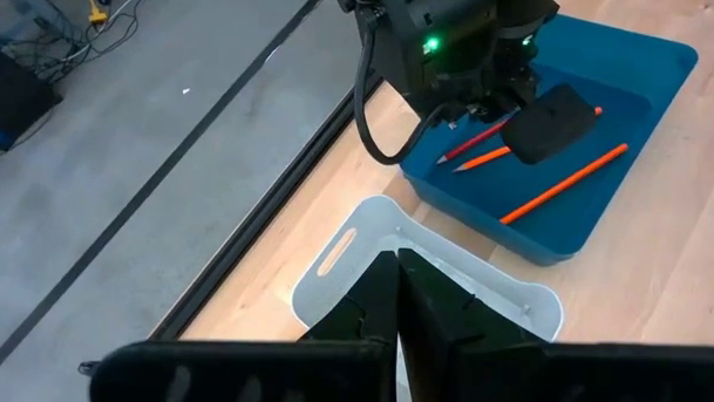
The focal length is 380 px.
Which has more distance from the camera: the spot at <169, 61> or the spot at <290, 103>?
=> spot at <169, 61>
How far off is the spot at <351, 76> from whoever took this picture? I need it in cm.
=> 172
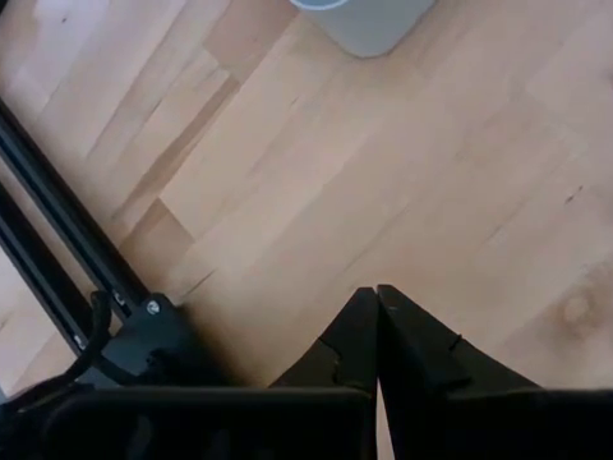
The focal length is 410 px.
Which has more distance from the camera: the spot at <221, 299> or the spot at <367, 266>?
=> spot at <221, 299>
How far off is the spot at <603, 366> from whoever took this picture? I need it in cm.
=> 21
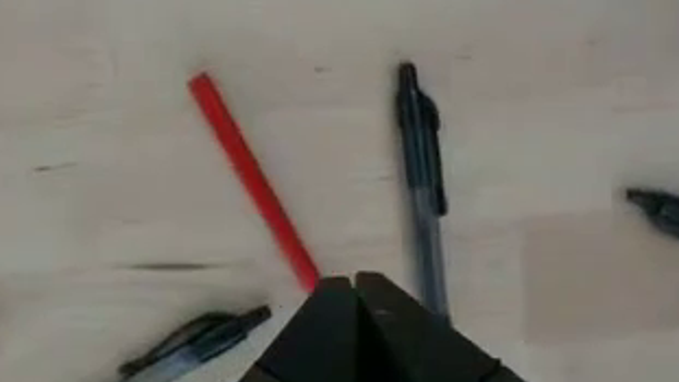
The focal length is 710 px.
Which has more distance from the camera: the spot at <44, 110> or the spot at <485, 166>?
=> spot at <485, 166>
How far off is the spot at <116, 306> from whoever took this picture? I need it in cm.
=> 23
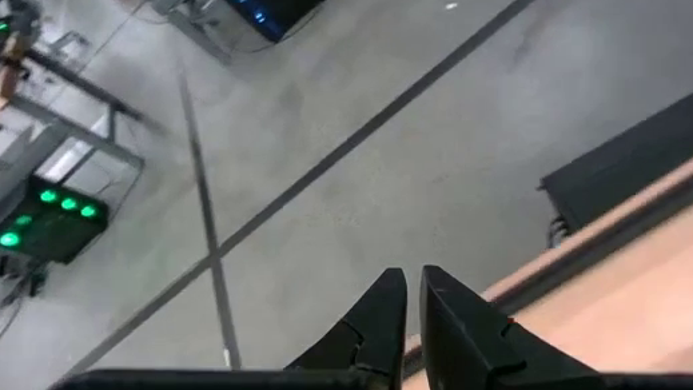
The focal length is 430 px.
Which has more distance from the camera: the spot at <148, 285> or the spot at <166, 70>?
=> spot at <166, 70>
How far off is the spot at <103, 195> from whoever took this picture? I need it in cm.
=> 322
